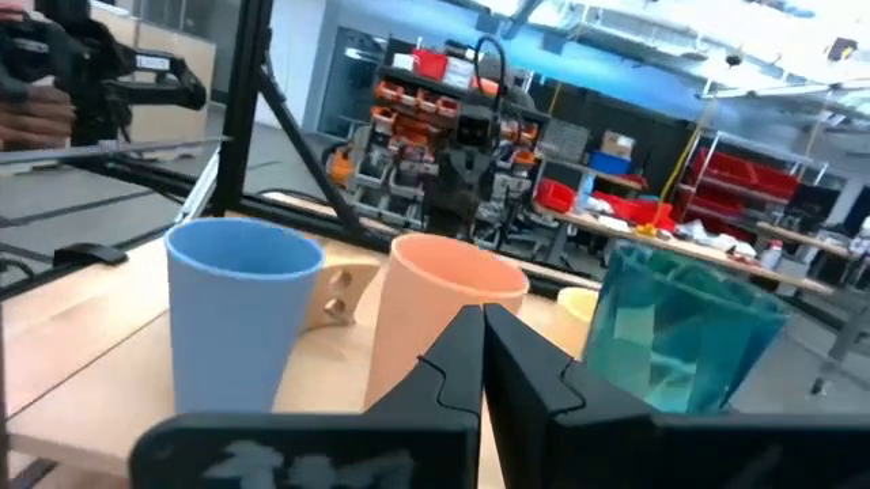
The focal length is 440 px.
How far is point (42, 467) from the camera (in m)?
0.246
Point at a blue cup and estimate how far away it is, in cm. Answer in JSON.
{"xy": [269, 253], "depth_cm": 27.6}
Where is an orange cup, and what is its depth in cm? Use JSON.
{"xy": [439, 258], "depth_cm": 27.1}
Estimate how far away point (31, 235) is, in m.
2.130
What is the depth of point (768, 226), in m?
3.485
